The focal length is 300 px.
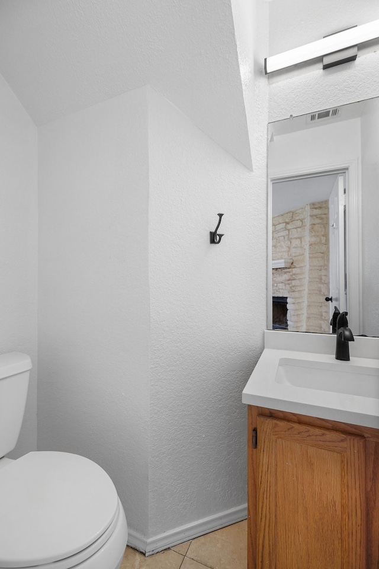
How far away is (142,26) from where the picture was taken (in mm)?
1110

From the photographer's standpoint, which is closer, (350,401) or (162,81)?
(350,401)

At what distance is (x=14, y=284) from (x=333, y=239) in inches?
60.3

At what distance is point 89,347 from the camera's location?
56.5 inches

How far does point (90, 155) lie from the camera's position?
1420mm

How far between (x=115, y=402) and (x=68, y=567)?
0.64m

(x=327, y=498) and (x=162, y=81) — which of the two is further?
(x=162, y=81)

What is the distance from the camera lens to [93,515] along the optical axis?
2.77 feet

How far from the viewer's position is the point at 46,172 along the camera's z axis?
1.57 metres

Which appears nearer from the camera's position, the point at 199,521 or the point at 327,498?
the point at 327,498

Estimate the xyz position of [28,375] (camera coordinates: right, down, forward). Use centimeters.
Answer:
(-68, 39, 129)

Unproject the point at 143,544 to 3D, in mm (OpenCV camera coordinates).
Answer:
(-195, 1088, 1276)

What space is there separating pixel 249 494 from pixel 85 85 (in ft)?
5.67

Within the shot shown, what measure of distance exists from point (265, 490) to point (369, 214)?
116 centimetres

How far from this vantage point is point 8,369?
1213 mm

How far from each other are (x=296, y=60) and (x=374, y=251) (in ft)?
3.04

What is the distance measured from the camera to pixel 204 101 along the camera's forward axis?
49.2 inches

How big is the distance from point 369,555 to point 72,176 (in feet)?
5.83

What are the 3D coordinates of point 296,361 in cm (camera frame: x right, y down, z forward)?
(46, 33, 130)

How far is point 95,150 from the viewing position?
1.41 metres

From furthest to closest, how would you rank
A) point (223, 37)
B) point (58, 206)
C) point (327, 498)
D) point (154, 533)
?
point (58, 206) > point (154, 533) > point (223, 37) > point (327, 498)

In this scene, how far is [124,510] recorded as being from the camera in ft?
4.43

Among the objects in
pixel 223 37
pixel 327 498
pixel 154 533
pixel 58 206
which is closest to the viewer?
pixel 327 498
